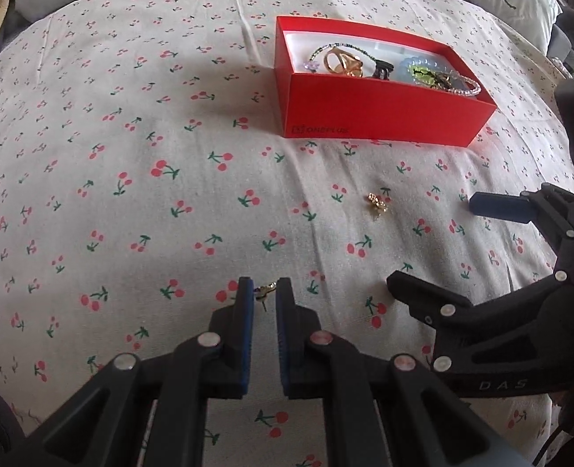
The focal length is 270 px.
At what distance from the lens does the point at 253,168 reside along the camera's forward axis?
0.165m

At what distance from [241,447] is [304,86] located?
0.198 meters

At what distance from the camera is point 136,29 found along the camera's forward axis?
0.749ft

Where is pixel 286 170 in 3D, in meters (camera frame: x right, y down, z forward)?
(0.000, -0.040, 0.168)

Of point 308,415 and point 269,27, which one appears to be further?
point 269,27

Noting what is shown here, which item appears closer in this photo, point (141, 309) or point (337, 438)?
point (337, 438)

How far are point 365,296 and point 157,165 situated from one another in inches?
5.83

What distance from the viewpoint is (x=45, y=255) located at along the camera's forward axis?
0.125 meters

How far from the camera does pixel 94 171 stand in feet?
0.493

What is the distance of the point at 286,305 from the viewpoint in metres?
0.096

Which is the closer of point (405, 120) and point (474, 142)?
point (405, 120)

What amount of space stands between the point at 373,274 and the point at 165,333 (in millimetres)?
117

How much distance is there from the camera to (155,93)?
0.612ft

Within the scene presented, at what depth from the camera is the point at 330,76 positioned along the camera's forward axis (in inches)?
5.48

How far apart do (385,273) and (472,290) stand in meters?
0.067

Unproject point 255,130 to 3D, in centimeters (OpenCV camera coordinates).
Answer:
(-2.1, -7.1, 18.0)

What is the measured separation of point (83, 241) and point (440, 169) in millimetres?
259

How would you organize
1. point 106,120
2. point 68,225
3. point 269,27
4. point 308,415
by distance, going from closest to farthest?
point 308,415
point 68,225
point 106,120
point 269,27

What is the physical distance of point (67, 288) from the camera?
0.394 ft

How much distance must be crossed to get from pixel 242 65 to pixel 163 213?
15.7cm

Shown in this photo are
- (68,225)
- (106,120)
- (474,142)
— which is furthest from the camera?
(474,142)

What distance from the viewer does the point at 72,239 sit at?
0.132 m

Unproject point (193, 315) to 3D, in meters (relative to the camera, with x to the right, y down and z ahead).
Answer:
(-0.047, 0.042, 0.129)
